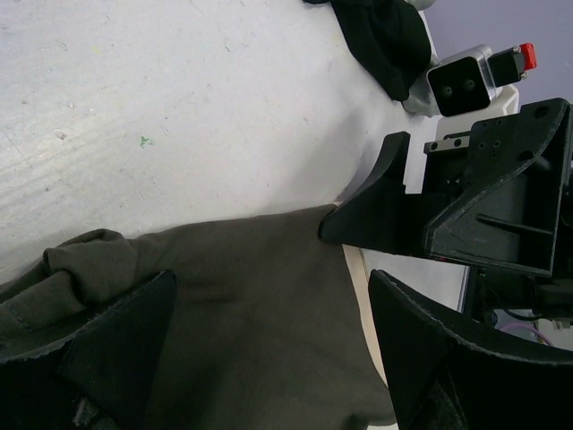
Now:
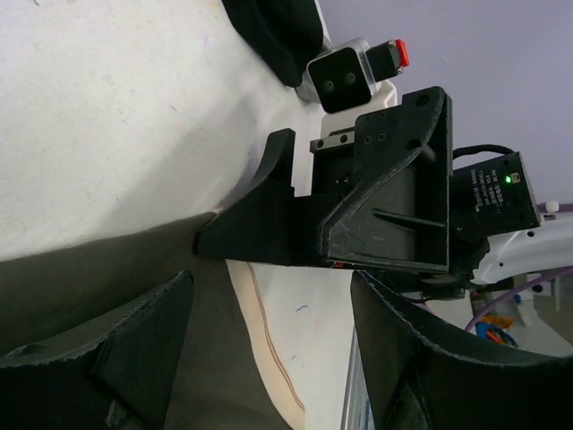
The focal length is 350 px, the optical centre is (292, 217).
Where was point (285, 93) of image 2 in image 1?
[392, 107]
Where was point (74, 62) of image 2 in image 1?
[246, 87]
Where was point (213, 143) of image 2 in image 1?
[333, 148]
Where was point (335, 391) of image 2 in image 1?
hidden
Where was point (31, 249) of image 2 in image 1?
[221, 211]
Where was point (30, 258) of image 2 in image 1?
[220, 217]
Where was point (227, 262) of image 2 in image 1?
[344, 246]
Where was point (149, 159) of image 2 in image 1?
[288, 158]
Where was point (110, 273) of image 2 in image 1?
[264, 236]
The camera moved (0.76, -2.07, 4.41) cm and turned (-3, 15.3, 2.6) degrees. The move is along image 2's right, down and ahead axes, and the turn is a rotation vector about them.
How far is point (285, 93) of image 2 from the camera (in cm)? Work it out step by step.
Same point in image 1: (392, 107)
Lens distortion: small
With the camera's turn undone = (392, 107) rotated by (3, -15.3, -2.6) degrees = (292, 89)
Parallax in x = 292 - 285 = 7 px, too small to triangulate
Estimated depth ≈ 36.1 cm
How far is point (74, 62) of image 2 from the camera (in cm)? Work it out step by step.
Same point in image 1: (246, 87)
Lens distortion: small
With the camera's turn undone = (246, 87) rotated by (3, -15.3, -2.6) degrees = (136, 59)
Parallax in x = 136 - 74 = 62 px
Pixels from centre = 136 - 292 = -156 px
Depth = (focal length * move right - pixels from centre * move ahead) / parallax = (350 * 0.76 - (-156) * 4.41) / 62 = (266 - (-687.96)) / 62 = 953.96 / 62 = 15.4 cm
